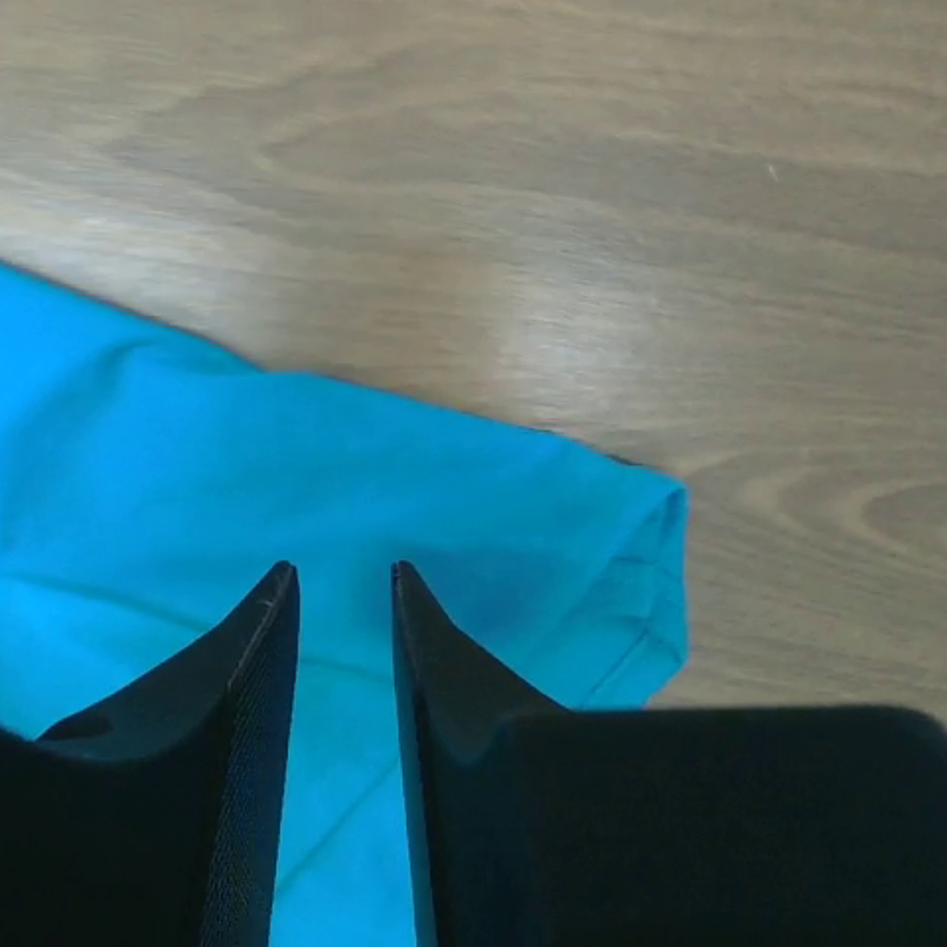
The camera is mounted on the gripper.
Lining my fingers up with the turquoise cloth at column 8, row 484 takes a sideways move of 8.7 cm to the left.
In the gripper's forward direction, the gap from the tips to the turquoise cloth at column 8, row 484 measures 4.6 cm.
